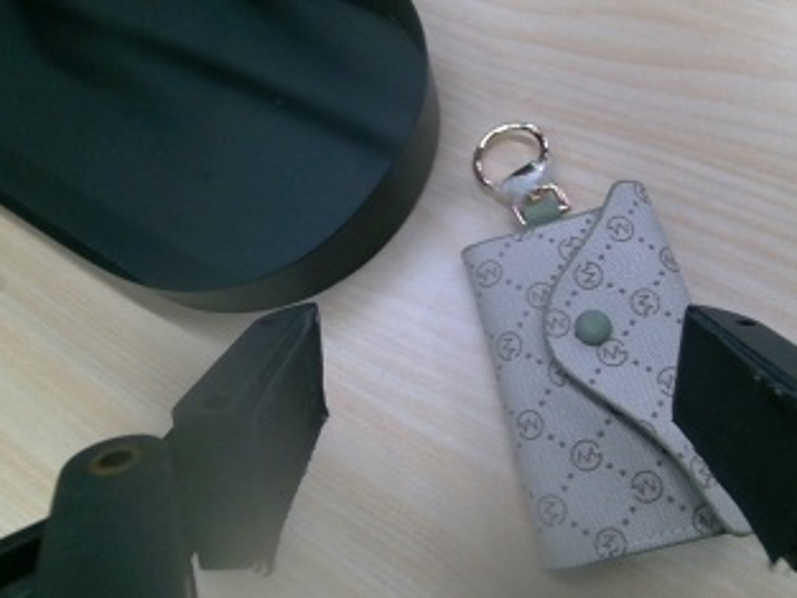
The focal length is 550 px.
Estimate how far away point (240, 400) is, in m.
0.070
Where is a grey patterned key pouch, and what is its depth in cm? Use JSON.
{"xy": [579, 291], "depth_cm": 16.1}
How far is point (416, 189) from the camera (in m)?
0.200
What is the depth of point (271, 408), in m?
0.076
